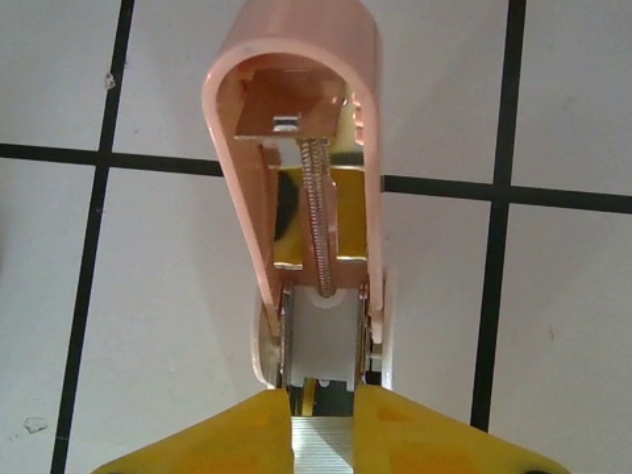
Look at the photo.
Operator: How much distance separates the camera from the spot at (129,257)? Tell me briefly.
Robot: Close to 13.2 centimeters.
Operator: need distance the spot at (129,257) to the spot at (25,271)
Tell me briefly.
Robot: ~3.0 centimeters
Operator: Are the camera and the spot at (433,48) more than 18 centimeters apart?
Robot: No.
Operator: Estimate how far from the lens the spot at (131,354) is. Tell me briefly.
Robot: Approximately 13.0 centimeters.
Operator: I want to know how far the spot at (386,162) is from the camera. Answer in a sentence.
Robot: The camera is 12.3 centimeters from the spot at (386,162).
Operator: Tell which is farther away: the spot at (17,28) or the spot at (412,213). Tell me briefly.
Robot: Probably the spot at (17,28).
Operator: How far from the spot at (131,354) is the spot at (412,213)? Tell me briefly.
Robot: Around 7.8 centimeters, point to point.
Operator: What's the depth to the spot at (25,271)? Tell me briefly.
Robot: Depth: 13.6 centimeters.
